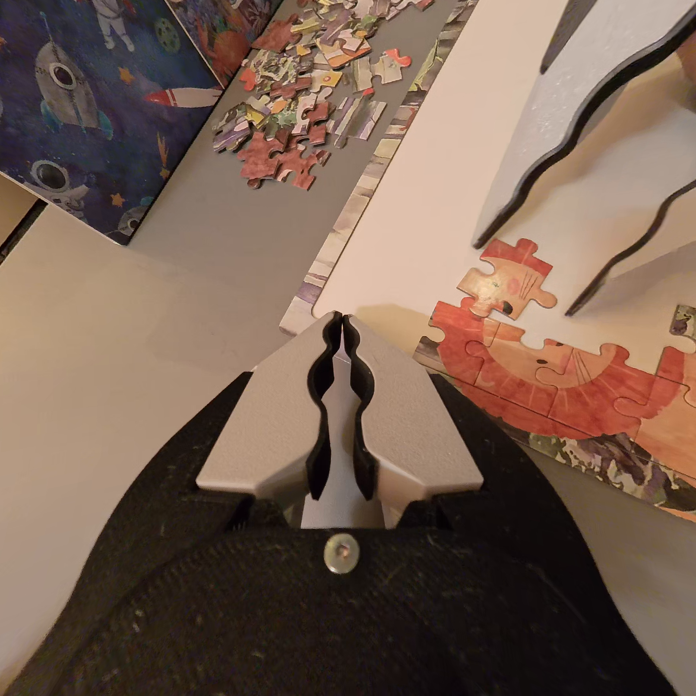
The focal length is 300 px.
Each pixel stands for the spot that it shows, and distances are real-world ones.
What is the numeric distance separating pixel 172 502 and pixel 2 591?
0.214 m

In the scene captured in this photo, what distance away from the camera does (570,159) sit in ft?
0.525

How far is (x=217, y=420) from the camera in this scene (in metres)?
0.079

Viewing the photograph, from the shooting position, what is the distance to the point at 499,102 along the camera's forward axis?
0.180 m

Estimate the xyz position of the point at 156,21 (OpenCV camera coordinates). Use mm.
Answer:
(-124, -210, 193)

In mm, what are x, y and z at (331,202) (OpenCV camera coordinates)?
(-11, -92, 189)

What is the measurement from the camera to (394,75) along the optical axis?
205mm

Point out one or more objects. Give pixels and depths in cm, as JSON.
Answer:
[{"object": "tabletop", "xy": [106, 358], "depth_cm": 19.4}, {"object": "space-themed puzzle box", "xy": [86, 99], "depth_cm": 17.8}]

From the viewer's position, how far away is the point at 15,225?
0.259m

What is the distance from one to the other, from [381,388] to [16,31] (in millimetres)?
252

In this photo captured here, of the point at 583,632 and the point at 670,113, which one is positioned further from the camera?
the point at 670,113

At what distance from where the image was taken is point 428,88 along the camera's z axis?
0.195 metres

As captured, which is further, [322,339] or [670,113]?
[670,113]

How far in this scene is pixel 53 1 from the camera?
0.156 meters

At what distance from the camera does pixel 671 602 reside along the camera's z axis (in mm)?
106

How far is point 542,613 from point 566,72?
0.510ft

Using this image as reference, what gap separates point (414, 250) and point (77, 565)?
0.817ft

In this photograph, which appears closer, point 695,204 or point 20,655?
point 695,204
